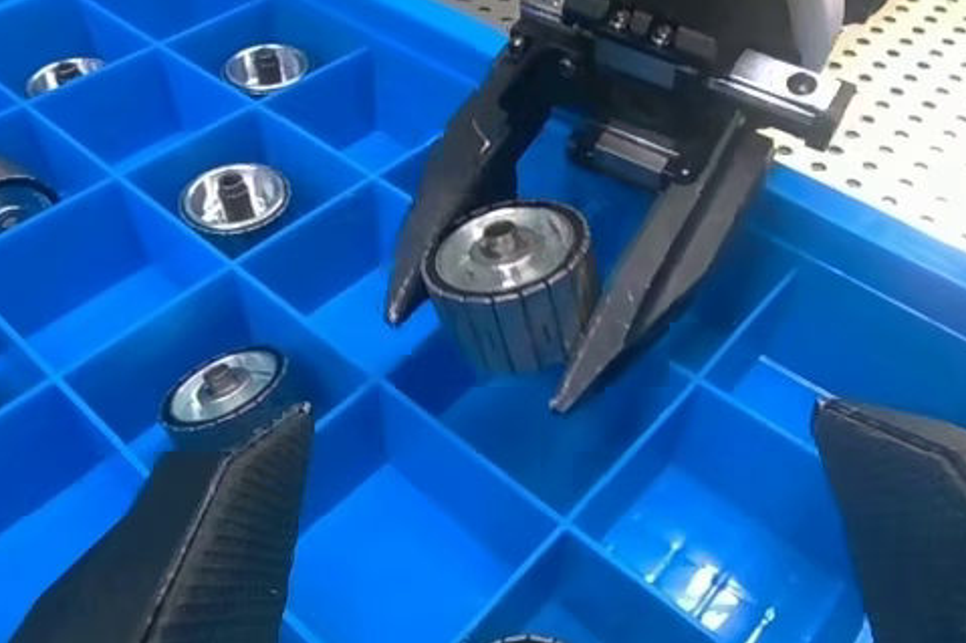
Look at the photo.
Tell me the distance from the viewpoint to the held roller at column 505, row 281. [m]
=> It's 0.159 meters away.
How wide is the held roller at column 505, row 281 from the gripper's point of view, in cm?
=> I'd say 3.3 centimeters.
